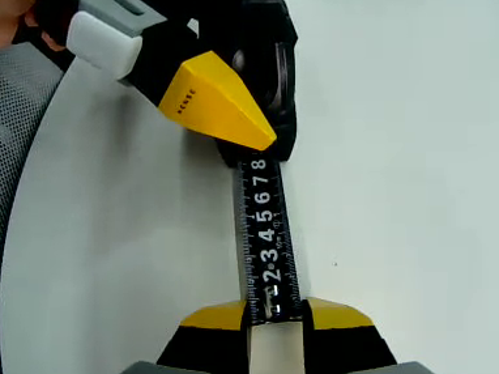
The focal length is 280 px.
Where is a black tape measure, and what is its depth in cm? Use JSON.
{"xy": [265, 249], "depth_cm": 12.1}
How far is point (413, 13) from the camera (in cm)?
26.3
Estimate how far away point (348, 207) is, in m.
0.148
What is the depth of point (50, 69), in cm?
21.6
